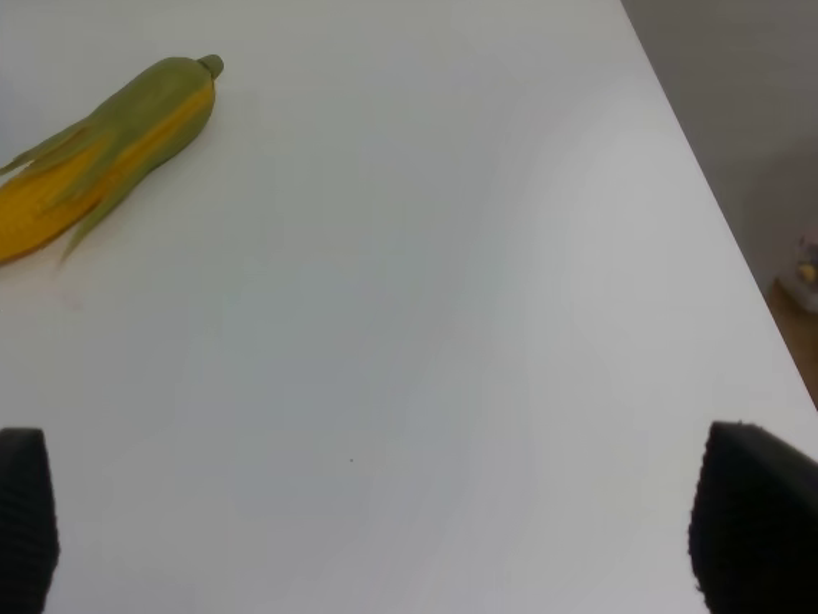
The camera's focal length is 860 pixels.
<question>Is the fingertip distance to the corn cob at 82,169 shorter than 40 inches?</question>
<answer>Yes.</answer>
